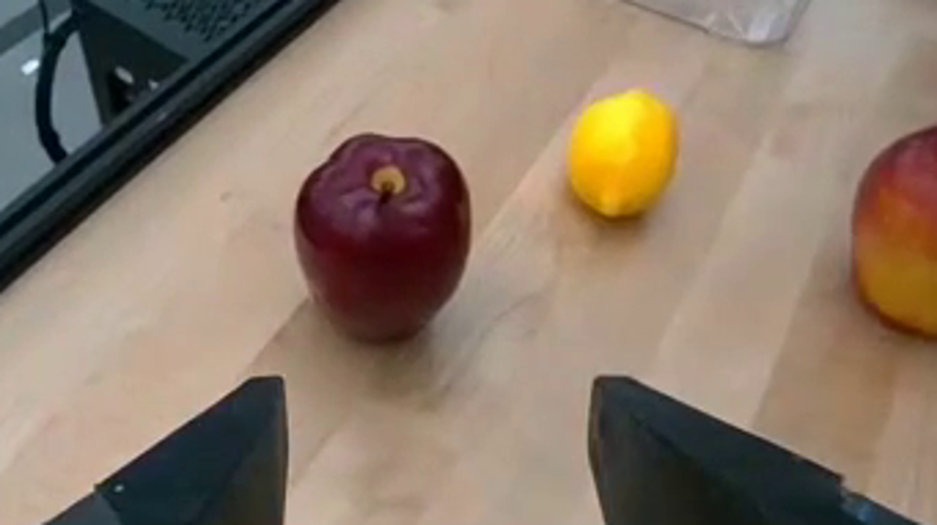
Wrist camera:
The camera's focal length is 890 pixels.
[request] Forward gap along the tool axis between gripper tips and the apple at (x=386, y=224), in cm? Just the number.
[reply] 21.7
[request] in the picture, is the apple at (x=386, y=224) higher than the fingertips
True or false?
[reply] true
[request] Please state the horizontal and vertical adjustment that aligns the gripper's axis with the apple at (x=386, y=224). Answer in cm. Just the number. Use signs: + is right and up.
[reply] -0.1, -3.7
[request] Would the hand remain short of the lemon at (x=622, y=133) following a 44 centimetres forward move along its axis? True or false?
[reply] false
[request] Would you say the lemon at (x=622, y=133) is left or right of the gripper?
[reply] right
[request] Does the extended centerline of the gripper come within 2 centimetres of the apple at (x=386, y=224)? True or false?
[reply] false
